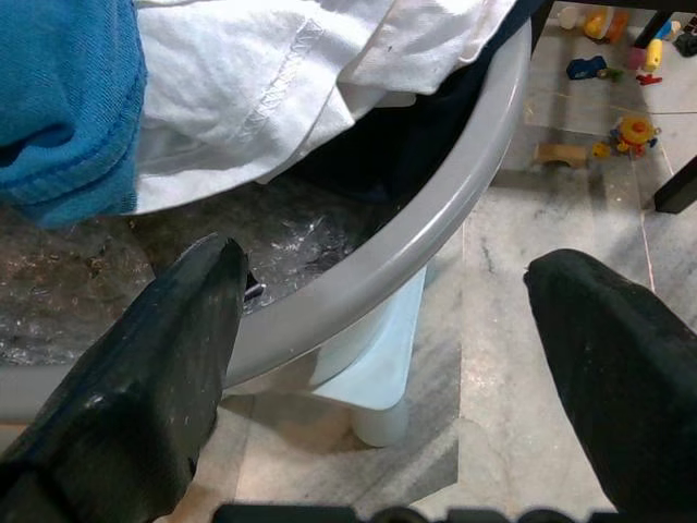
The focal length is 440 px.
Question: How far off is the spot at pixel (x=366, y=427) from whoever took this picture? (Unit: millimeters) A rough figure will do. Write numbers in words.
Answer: Five hundred sixty-nine millimetres

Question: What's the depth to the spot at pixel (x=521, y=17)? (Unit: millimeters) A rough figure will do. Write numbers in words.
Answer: One hundred sixty millimetres

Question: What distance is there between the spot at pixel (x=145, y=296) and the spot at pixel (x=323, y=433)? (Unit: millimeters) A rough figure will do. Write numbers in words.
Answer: Five hundred eighty-eight millimetres

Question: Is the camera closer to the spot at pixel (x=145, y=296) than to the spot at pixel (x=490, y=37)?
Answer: Yes

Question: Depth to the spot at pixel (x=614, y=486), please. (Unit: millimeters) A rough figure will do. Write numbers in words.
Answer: Seventy-two millimetres

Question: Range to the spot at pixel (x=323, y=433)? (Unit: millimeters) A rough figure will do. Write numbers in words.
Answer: Six hundred eight millimetres

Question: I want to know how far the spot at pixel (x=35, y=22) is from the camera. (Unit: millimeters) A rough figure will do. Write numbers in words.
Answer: Ninety-four millimetres

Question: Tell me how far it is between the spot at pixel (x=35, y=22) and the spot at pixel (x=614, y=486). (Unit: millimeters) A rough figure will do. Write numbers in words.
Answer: One hundred forty-five millimetres

